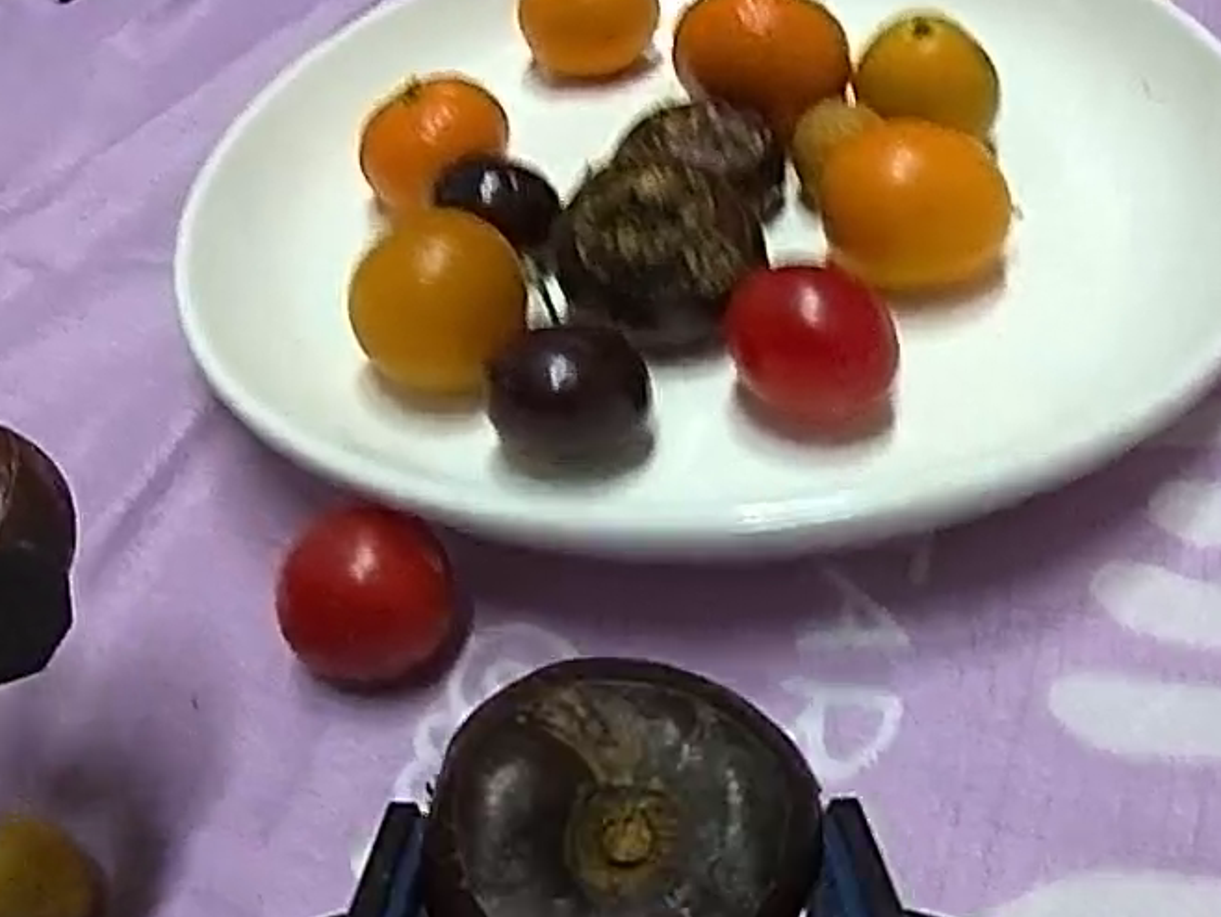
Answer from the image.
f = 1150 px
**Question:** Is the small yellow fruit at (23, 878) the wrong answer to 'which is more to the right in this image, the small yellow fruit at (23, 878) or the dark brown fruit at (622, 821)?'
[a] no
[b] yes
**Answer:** [b]

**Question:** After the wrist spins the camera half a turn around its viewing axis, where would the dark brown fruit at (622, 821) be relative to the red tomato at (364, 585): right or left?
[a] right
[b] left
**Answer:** [b]

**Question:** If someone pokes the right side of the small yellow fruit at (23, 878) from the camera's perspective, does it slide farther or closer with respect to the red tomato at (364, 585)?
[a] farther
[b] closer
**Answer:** [a]

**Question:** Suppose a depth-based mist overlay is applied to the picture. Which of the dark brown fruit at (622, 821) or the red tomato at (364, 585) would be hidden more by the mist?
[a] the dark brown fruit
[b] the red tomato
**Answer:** [b]

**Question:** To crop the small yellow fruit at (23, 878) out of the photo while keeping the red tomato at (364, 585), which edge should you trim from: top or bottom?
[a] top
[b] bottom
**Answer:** [b]

